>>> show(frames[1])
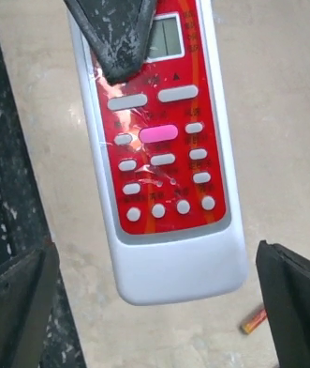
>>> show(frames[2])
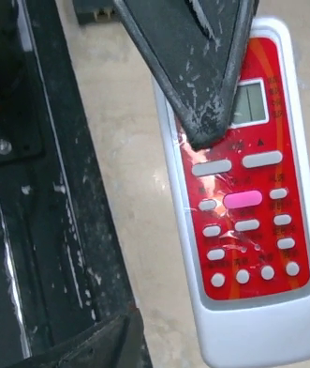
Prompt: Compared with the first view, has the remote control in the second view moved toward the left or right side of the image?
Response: right

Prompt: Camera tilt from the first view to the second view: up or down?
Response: up

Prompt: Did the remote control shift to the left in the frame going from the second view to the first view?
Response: yes

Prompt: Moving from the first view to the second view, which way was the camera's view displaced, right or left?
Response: left

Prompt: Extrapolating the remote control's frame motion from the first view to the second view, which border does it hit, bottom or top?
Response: bottom

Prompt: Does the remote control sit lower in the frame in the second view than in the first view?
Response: yes

